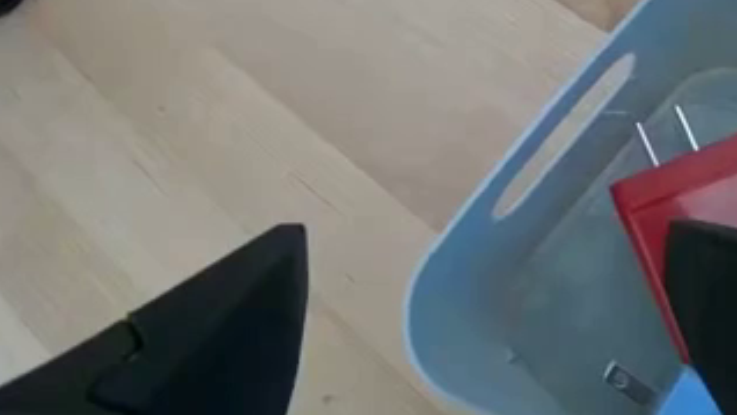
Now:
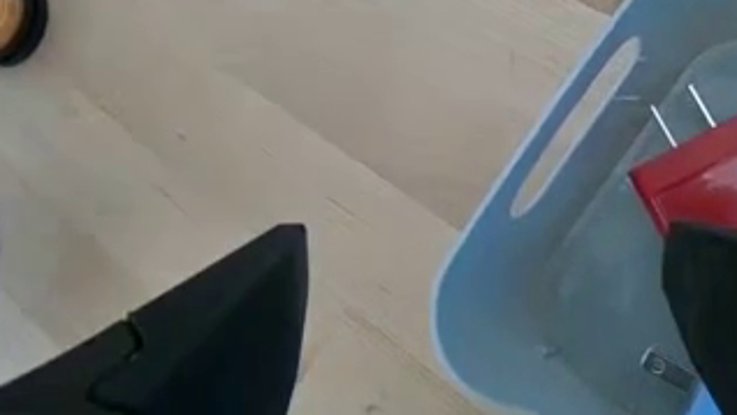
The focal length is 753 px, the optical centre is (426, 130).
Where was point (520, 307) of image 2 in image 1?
[488, 310]
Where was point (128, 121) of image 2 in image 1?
[107, 88]
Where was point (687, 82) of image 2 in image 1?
[673, 103]
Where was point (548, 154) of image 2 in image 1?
[530, 161]
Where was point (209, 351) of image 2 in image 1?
on the gripper
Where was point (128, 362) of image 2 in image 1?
on the gripper
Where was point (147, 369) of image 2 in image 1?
on the gripper
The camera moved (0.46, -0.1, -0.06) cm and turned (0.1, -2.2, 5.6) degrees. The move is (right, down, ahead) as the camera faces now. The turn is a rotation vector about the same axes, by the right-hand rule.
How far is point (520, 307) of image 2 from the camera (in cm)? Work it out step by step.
Match in image 1: (488, 310)
Lens distortion: small
Without the rotation = (488, 310) rotated by (-0.1, 2.2, -5.6) degrees = (535, 304)
Parallax in x = 535 - 520 = 15 px
Pixels from centre = 535 - 426 = 109 px
Depth = (focal length * move right - pixels from centre * move ahead) / parallax = (753 * 0.46 - 109 * (-0.06)) / 15 = (346.38 - (-6.54)) / 15 = 352.92 / 15 = 23.5 cm
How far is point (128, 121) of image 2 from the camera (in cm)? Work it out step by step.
Match in image 1: (107, 88)
Lens distortion: small
Without the rotation = (107, 88) rotated by (-0.1, 2.2, -5.6) degrees = (138, 119)
Parallax in x = 138 - 128 = 10 px
Pixels from centre = 138 - 426 = -288 px
Depth = (focal length * move right - pixels from centre * move ahead) / parallax = (753 * 0.46 - (-288) * (-0.06)) / 10 = (346.38 - 17.28) / 10 = 329.1 / 10 = 32.9 cm
